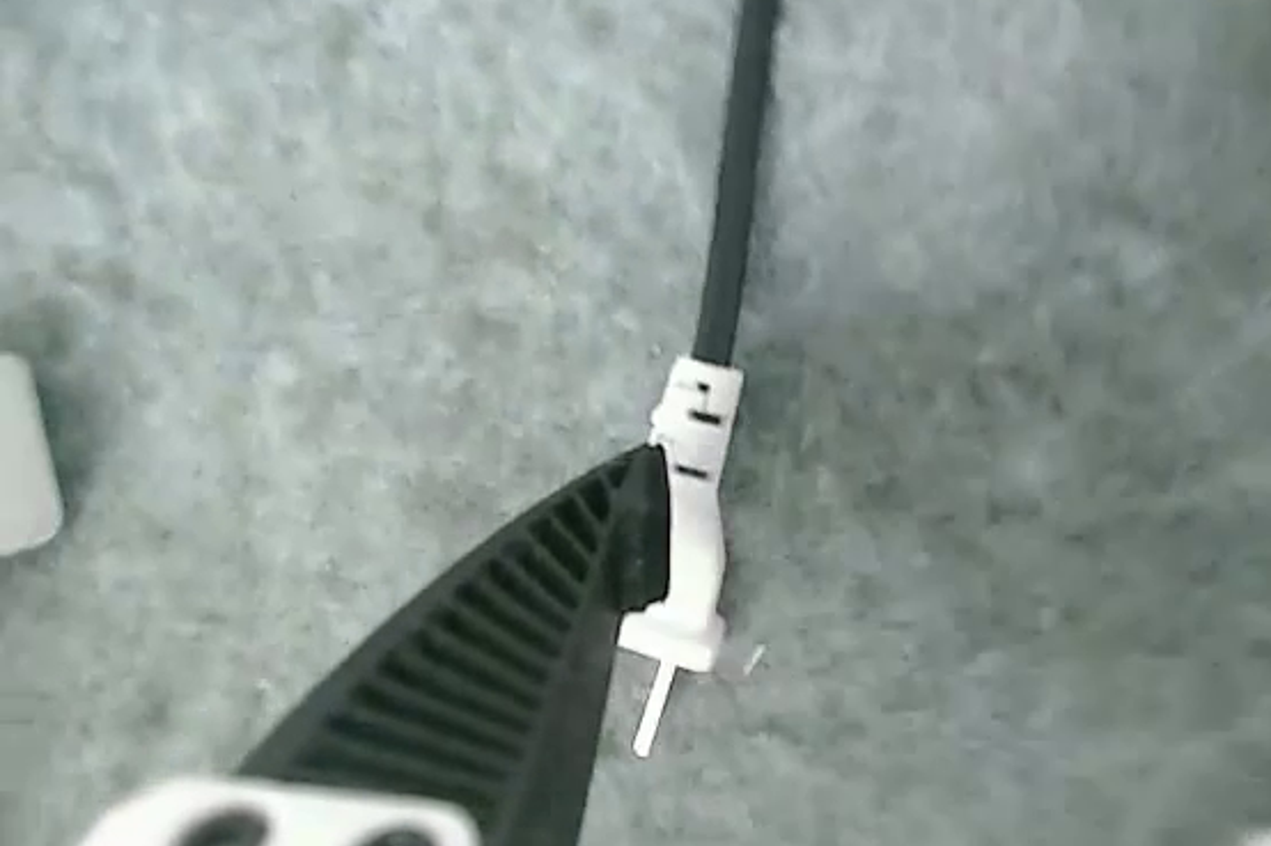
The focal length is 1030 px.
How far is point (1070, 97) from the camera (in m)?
0.144
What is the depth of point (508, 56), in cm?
15.3
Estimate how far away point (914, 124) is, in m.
0.146
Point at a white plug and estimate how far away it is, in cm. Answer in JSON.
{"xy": [680, 629], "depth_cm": 14.1}
